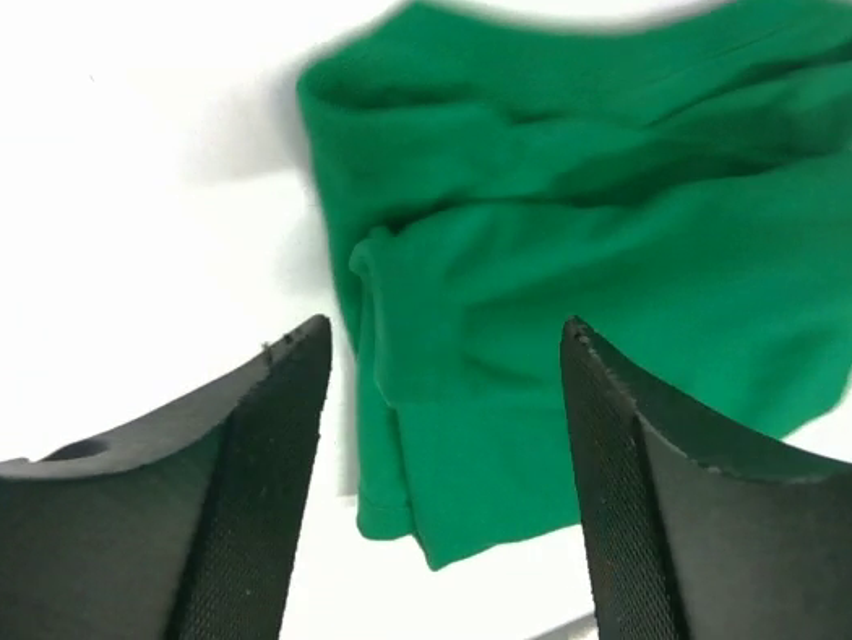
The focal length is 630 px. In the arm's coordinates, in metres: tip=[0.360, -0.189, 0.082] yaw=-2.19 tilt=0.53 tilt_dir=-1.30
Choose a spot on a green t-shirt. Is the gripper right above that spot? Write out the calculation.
Green t-shirt: at (661, 184)
Where the gripper would land: (392, 277)
Offset right in the picture ~ 0.103 m
Offset up in the picture ~ 0.012 m
Picture right, in the arm's axes = (cos(yaw), sin(yaw)) = (cos(-2.19), sin(-2.19)) = (-0.580, -0.814)
Picture up, in the arm's axes = (-sin(yaw), cos(yaw)) = (0.814, -0.580)
Move = offset right * picture right + offset up * picture up = 0.103 * (-0.580, -0.814) + 0.012 * (0.814, -0.580) = (-0.050, -0.091) m
Target = tip + move = (0.360, -0.189) + (-0.050, -0.091) = (0.310, -0.280) m
Distance to move = sqrt((-0.050)**2 + (-0.091)**2) = 0.104 m
Lined up (within 0.02 m)? 0.104 >= 0.02, so no
